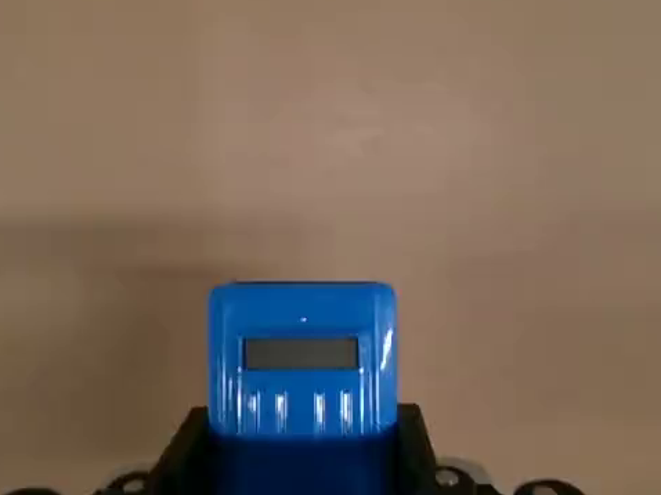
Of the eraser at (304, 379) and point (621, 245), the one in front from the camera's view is the eraser at (304, 379).
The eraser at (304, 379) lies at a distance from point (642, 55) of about 35.4 cm.
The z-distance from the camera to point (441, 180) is 34.8 cm.
